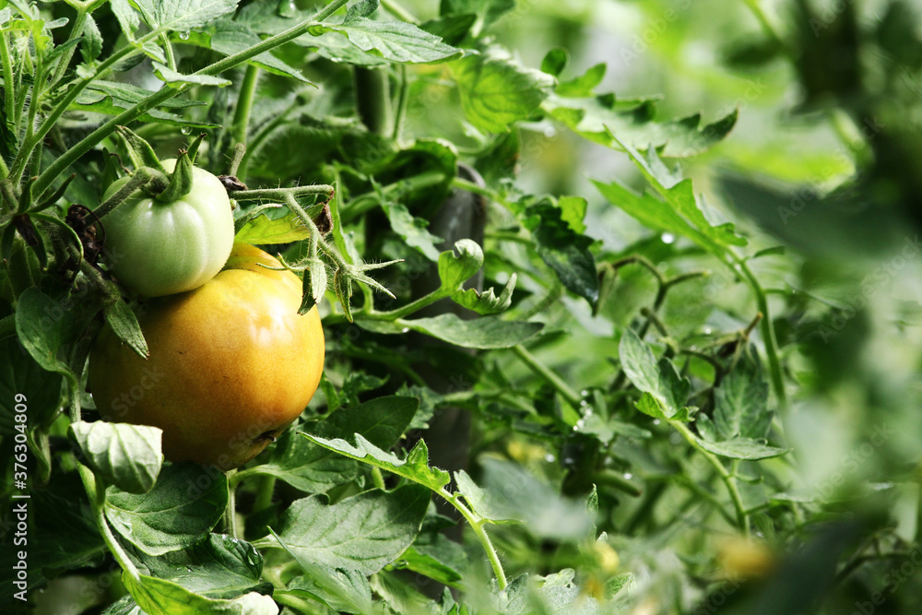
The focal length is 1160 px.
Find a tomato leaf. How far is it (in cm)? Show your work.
Position in the image: (630, 119)
Edges: (547, 99), (718, 141)
Size in pixels = √((718 − 547)² + (141 − 99)²) = 176 px
True size ≈ 7.7 cm
Depth = focal length × true size / size in pixels = 1160 × 7.7 / 176 = 50.8 cm
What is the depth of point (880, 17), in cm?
22.7
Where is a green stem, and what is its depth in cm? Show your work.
Position in the image: (766, 334)
Edges: (735, 254), (786, 408)
Size in pixels = √((786 − 735)² + (408 − 254)²) = 162 px
True size ≈ 7.1 cm
Depth = focal length × true size / size in pixels = 1160 × 7.1 / 162 = 50.8 cm
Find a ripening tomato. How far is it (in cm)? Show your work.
Position in the image: (217, 364)
Edges: (108, 419), (316, 309)
Size in pixels = √((316 − 108)² + (419 − 309)²) = 235 px
True size ≈ 7.2 cm
Depth = focal length × true size / size in pixels = 1160 × 7.2 / 235 = 35.5 cm
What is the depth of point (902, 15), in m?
0.226
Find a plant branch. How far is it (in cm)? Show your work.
Position in the image: (720, 471)
Edges: (673, 419), (749, 534)
Size in pixels = √((749 − 673)² + (534 − 419)²) = 138 px
True size ≈ 5.6 cm
Depth = focal length × true size / size in pixels = 1160 × 5.6 / 138 = 47.1 cm
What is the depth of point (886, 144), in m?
0.223
